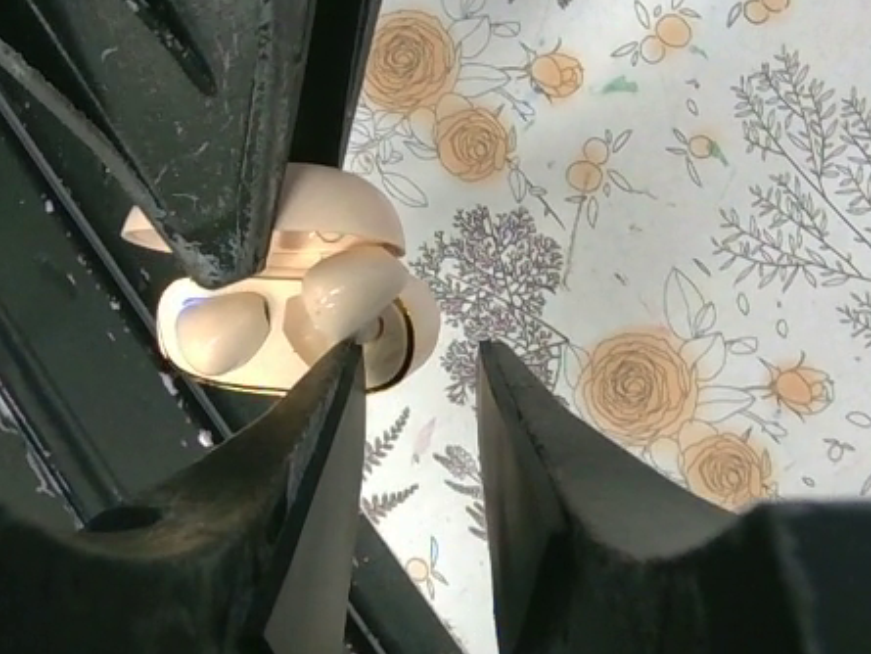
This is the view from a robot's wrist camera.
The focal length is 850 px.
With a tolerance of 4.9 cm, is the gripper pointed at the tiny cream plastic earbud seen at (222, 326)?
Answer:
yes
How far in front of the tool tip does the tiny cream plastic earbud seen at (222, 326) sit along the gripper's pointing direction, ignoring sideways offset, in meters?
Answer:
It's 0.008 m.
